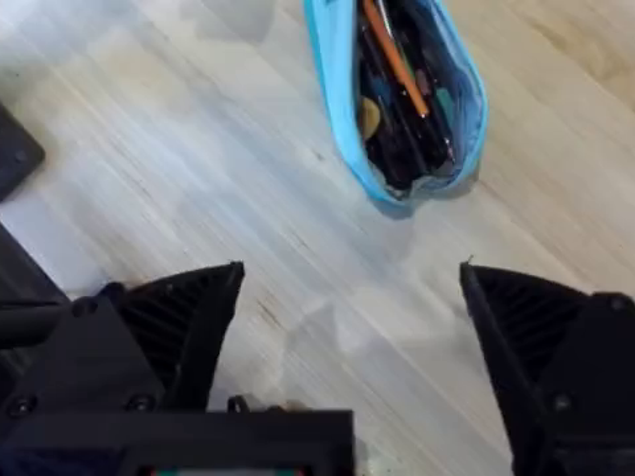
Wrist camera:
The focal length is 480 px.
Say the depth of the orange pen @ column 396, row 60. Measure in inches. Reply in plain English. Looking through the camera, the orange pen @ column 396, row 60 is about 14.7 in away.
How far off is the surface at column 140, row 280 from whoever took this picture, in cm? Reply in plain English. The surface at column 140, row 280 lies at roughly 42.7 cm from the camera.
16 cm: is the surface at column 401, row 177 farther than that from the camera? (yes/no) yes
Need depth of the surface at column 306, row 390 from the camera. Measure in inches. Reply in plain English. From the viewpoint of this photo, the surface at column 306, row 390 is 15.7 in away.
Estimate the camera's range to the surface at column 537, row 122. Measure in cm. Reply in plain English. The surface at column 537, row 122 sits 40.1 cm from the camera.
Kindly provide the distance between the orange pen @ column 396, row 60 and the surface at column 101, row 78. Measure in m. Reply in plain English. A straight line from the orange pen @ column 396, row 60 to the surface at column 101, row 78 would be 0.270 m long.
